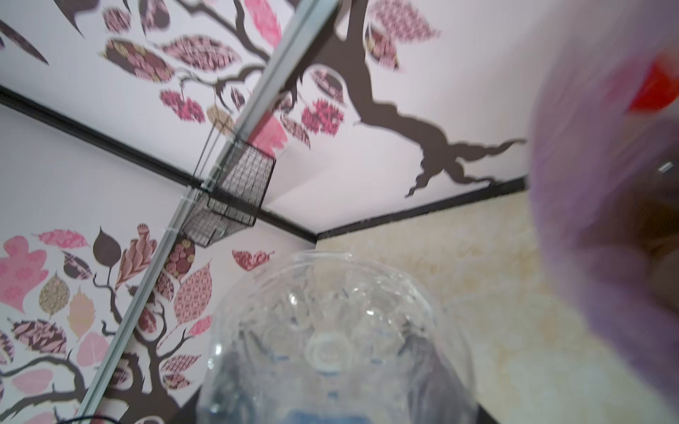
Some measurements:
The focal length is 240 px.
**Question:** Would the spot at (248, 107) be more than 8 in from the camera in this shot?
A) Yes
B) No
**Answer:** A

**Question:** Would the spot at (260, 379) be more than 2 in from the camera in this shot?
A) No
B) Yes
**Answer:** B

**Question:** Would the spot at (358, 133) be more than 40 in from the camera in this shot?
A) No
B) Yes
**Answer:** A

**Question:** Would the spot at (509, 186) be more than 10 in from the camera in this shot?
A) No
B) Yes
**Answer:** B

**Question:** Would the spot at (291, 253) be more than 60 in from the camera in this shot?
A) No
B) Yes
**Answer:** A

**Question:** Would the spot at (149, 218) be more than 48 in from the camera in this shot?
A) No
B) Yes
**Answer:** A

